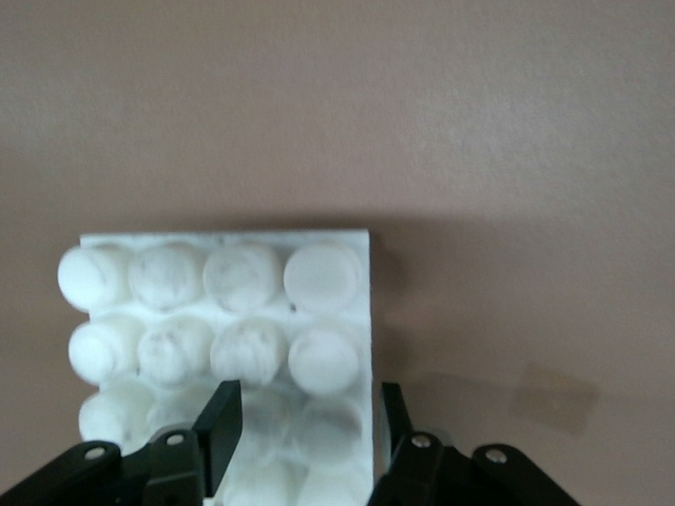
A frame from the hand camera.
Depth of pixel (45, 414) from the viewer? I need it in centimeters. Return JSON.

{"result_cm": 20.4}

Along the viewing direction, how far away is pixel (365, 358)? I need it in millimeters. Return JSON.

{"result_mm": 154}

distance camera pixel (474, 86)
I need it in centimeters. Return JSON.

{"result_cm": 15.0}

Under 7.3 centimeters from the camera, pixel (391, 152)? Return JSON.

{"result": false}

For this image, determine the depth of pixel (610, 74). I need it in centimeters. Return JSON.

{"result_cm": 14.2}

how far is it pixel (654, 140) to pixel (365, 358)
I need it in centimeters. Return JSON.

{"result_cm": 12.9}

